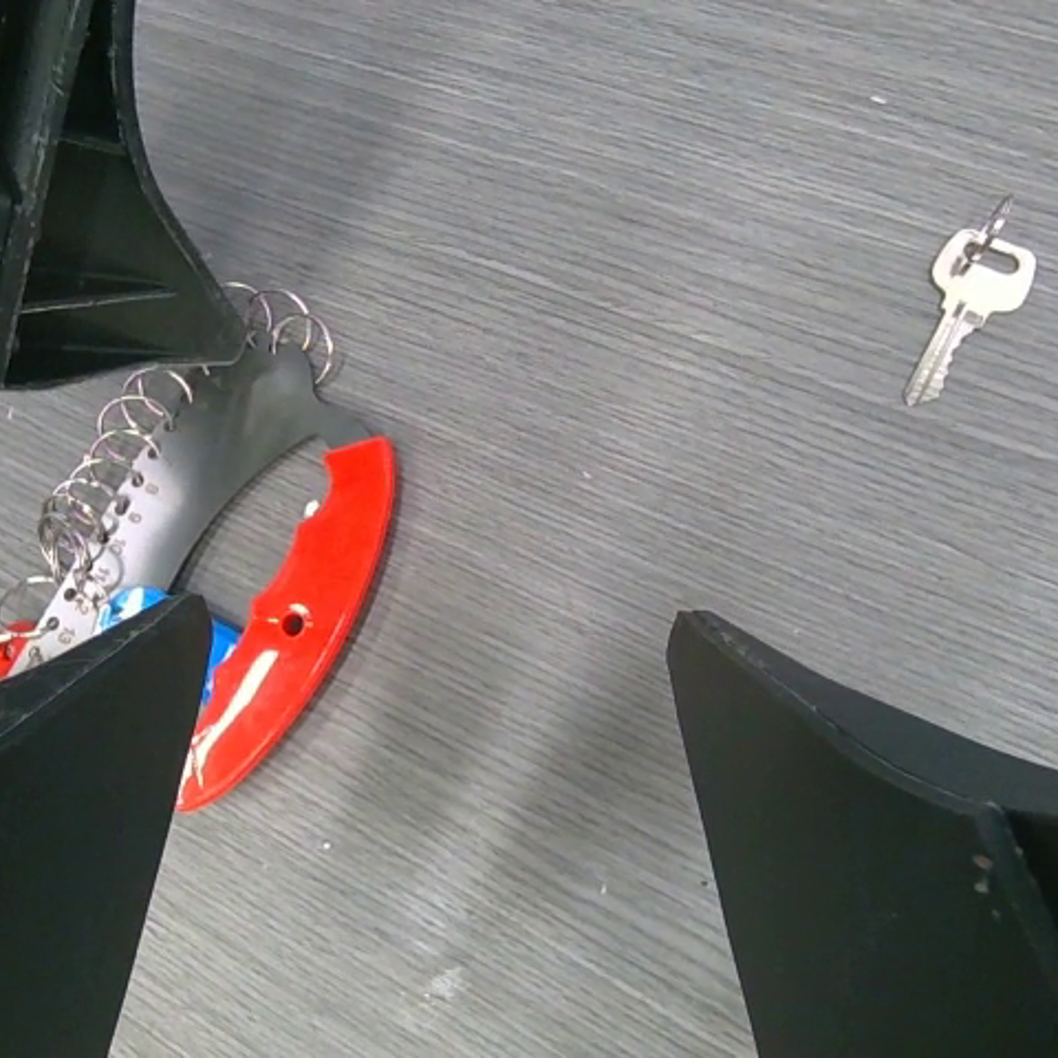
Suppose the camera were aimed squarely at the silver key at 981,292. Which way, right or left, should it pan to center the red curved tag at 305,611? left
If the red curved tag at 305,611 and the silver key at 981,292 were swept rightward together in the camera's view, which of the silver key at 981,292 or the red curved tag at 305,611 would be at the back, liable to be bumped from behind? the red curved tag
